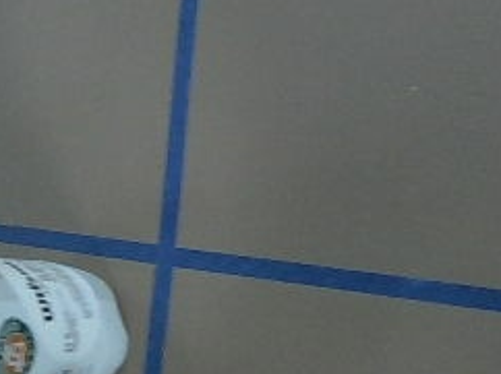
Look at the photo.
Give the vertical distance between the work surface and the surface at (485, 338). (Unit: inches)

0.0 inches

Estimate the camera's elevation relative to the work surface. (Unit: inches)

17.8 inches

